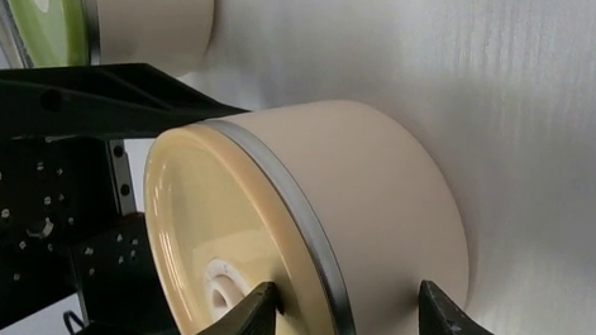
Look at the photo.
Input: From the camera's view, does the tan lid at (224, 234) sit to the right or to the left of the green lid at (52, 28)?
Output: right
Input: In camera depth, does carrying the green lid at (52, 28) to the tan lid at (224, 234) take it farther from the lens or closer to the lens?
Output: closer
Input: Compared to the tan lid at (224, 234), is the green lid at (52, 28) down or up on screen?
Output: up
